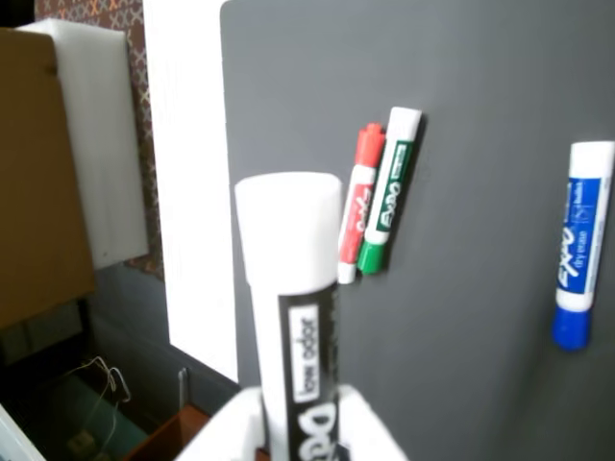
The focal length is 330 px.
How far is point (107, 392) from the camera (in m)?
2.532
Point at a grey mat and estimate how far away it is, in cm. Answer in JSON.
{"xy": [480, 96], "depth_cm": 20.2}
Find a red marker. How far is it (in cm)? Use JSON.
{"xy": [355, 206], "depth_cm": 24.8}
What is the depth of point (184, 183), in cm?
38.0
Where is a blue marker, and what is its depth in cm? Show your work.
Location: (578, 245)
Opposite edges: (571, 351), (594, 141)
Size in the image = sqrt((594 - 571)**2 + (351 - 141)**2) = 211 px
Physical size ~ 12.2 cm
Depth = focal length * physical size / size in the image = 330 * 12.2 / 211 = 19.1 cm
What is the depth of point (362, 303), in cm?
28.7
